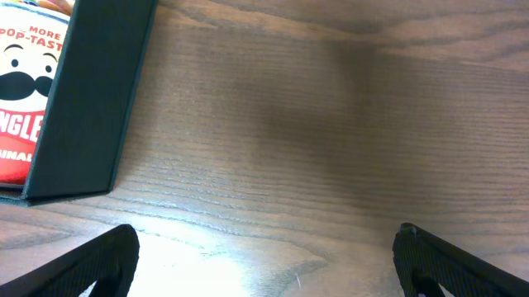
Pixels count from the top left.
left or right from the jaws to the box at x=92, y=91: left
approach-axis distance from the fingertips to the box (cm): 9.7
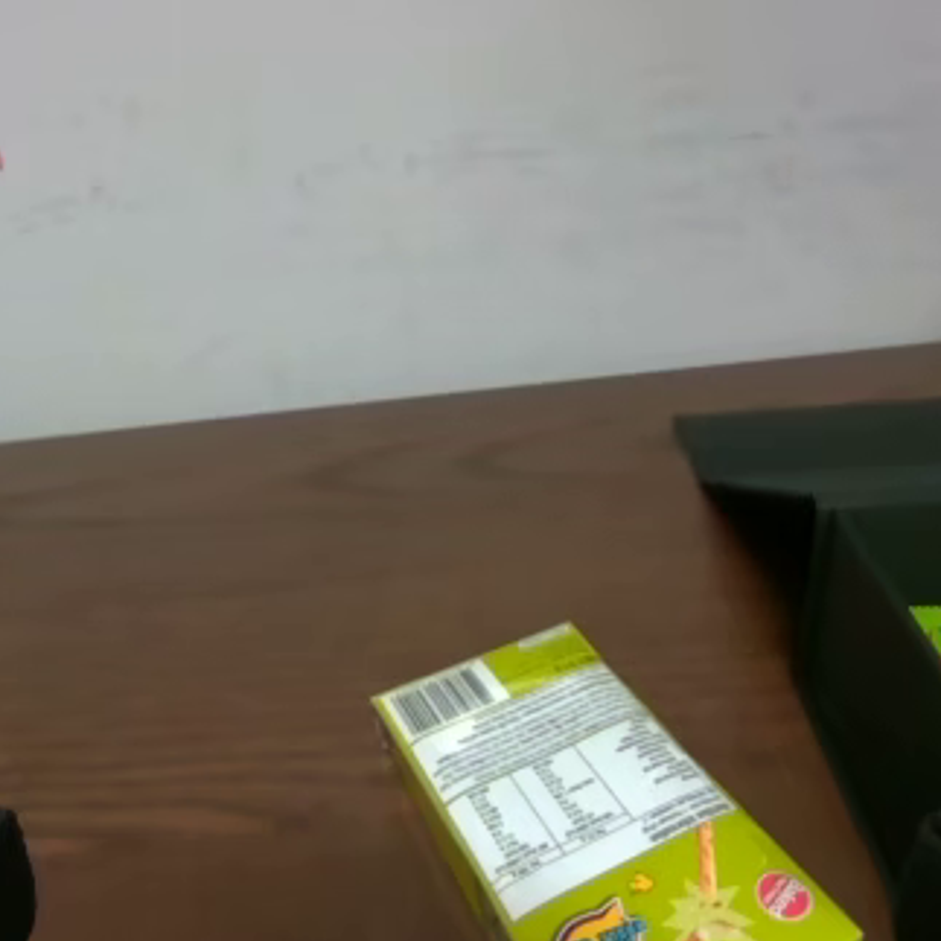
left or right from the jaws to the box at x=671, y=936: right
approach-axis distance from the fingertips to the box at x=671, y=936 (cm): 10.0
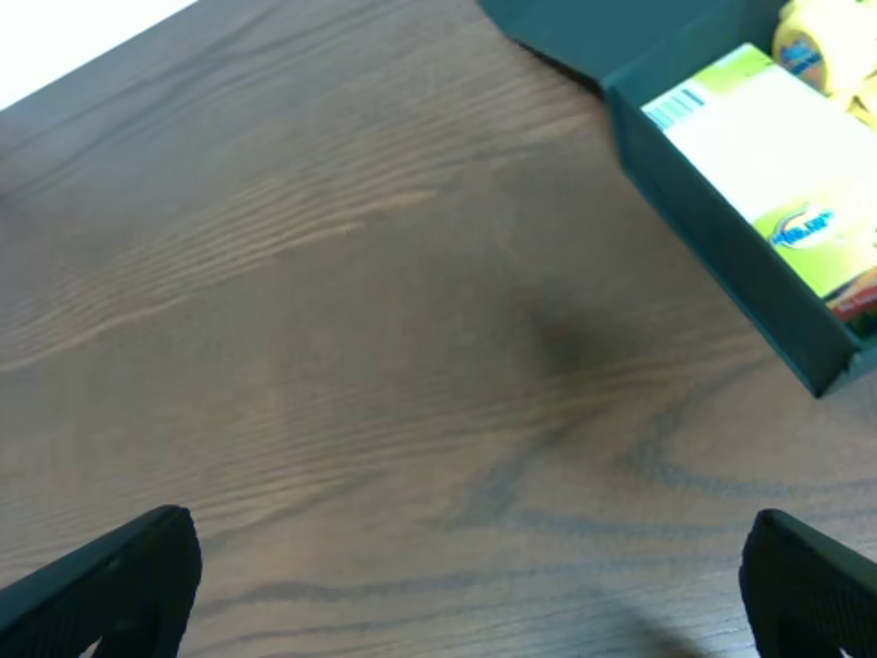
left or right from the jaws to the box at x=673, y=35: right
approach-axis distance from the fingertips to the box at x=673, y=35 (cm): 29.2
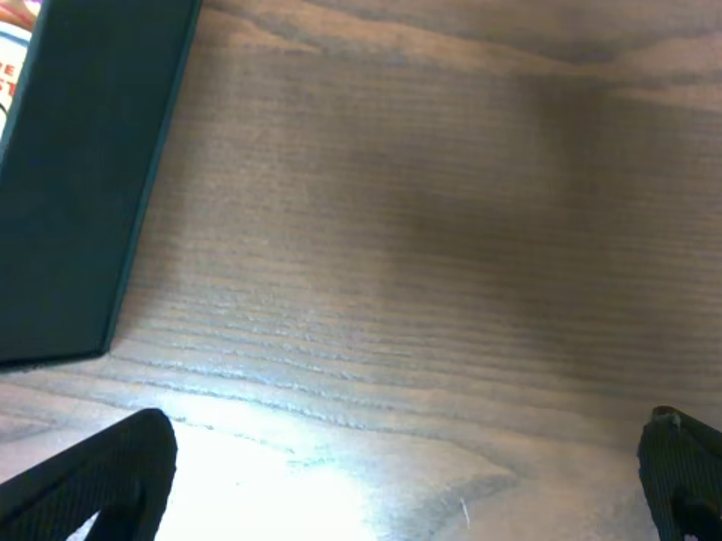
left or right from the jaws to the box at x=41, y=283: left
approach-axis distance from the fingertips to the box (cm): 6.5
